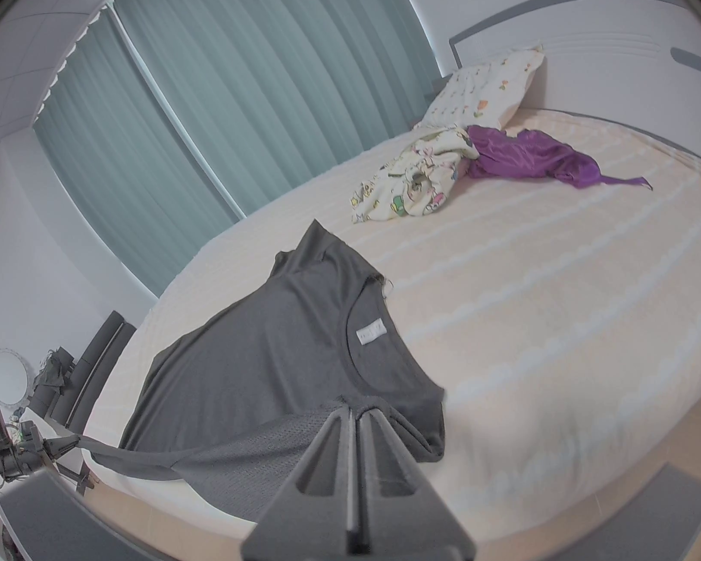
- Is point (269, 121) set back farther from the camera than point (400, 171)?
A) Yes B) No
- A
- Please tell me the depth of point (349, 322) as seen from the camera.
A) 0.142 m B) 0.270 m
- B
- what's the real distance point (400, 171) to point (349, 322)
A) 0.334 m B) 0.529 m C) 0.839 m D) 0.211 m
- A
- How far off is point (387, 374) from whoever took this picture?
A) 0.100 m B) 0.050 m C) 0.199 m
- C
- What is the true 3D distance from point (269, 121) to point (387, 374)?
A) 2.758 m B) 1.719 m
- B
